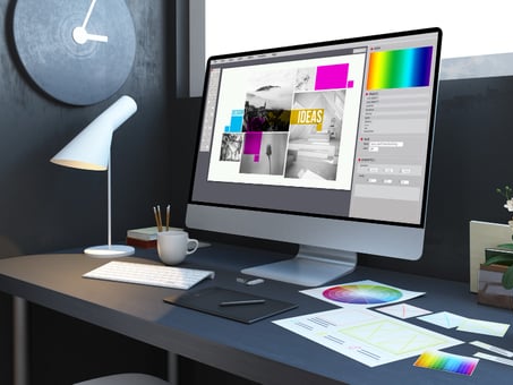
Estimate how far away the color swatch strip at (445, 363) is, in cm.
90.4
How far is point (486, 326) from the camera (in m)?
1.08
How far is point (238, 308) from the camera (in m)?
1.20
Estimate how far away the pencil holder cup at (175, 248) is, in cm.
157.5
